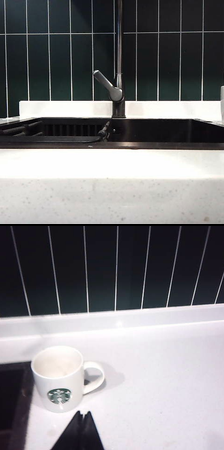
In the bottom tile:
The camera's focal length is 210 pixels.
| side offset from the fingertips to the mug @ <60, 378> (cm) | 6.6 to the left |
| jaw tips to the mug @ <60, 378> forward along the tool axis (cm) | 18.5 |
